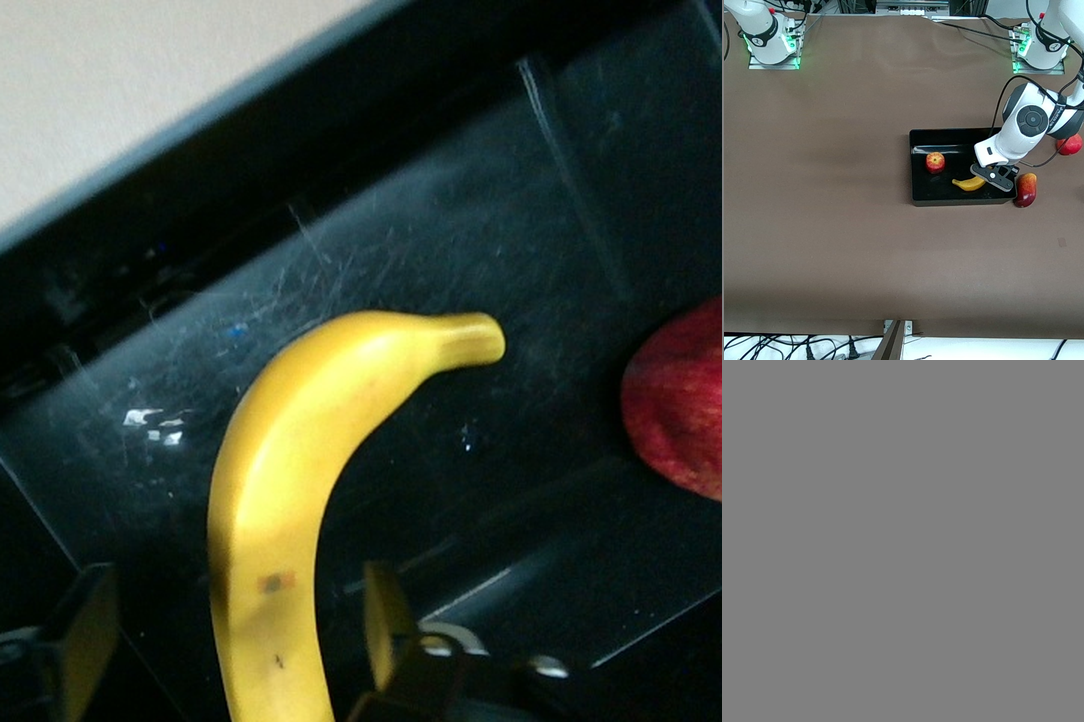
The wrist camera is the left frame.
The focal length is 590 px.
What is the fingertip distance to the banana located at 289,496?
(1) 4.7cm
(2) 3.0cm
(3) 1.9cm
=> 2
